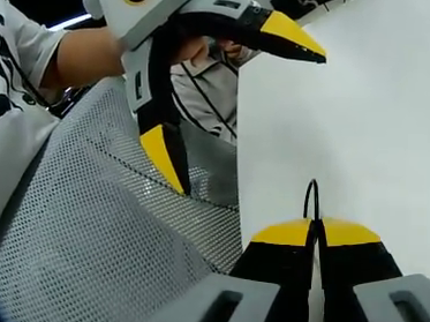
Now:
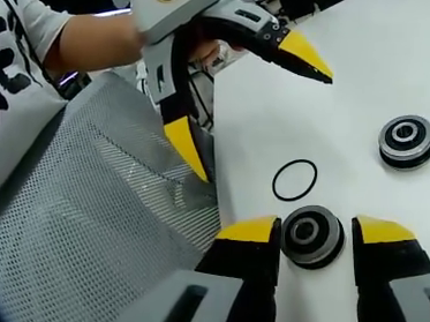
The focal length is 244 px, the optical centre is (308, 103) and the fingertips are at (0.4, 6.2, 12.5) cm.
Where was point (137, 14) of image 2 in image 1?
[111, 21]
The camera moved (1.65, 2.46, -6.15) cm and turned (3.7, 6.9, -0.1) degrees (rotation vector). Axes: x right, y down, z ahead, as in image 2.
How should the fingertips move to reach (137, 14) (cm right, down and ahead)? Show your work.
Same point in image 1: (111, 21)
Lens distortion: large, but it mostly cancels out here
Without the rotation = (111, 21) rotated by (-3.7, -6.9, 0.1) degrees = (62, 30)
Disparity in x = 62 - 137 = -75 px
Pixels from centre = 62 - 308 = -246 px
Depth = (focal length * move right - pixels from centre * move ahead) / disparity = (244 * 1.65 - (-246) * (-6.15)) / (-75) = (402.6 - 1512.9) / (-75) = -1110.3 / (-75) = 14.8 cm
Right of the camera: about -13.5 cm
Down from the camera: about -7.0 cm
Offset = (right, down, depth) - fingertips = (-13.5, -7.0, 14.8) - (0.4, 6.2, 12.5) = (-13.9, -13.2, 2.3) cm
Between the fingers? no
